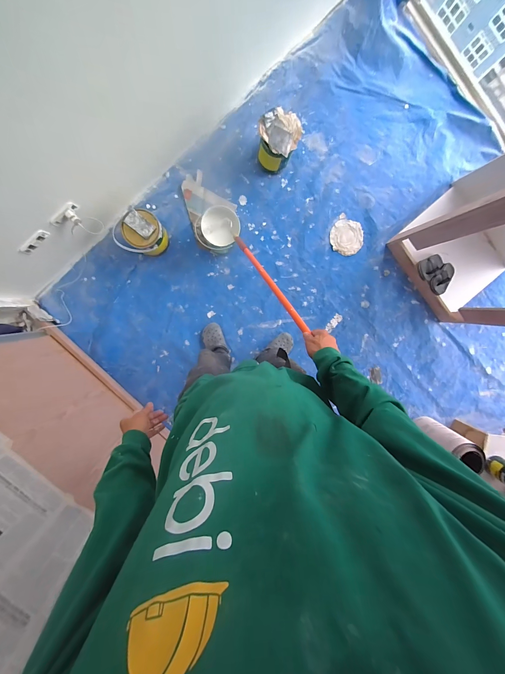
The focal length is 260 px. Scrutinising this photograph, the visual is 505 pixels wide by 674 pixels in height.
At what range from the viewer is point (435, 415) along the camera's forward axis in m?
1.54

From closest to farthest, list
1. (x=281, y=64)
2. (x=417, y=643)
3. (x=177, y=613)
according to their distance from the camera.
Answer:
1. (x=417, y=643)
2. (x=177, y=613)
3. (x=281, y=64)

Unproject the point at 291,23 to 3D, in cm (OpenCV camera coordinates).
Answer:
(17.8, -142.9, 117.5)

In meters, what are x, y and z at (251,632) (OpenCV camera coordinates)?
(-0.001, 0.177, 0.154)

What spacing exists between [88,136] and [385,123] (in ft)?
4.78

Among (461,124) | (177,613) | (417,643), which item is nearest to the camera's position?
(417,643)

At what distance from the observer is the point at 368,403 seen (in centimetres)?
45.3

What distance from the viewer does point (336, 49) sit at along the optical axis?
129.2cm

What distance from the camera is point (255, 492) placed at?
0.828ft

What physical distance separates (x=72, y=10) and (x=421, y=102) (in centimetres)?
164.4

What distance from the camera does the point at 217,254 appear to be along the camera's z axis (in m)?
1.33

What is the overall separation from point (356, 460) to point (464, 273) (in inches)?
64.55

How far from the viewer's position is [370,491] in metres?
0.24

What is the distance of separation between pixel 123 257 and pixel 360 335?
131.1 cm

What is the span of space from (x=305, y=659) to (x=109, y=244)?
1.51m

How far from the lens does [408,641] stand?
0.14 m

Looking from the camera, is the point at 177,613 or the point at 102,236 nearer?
the point at 177,613

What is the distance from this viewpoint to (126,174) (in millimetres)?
1293

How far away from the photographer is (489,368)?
5.054ft

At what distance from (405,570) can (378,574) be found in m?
0.02

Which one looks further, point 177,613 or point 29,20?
point 29,20

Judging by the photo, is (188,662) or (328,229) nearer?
(188,662)

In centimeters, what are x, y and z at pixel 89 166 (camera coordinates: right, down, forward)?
(-75.1, -78.7, 118.9)
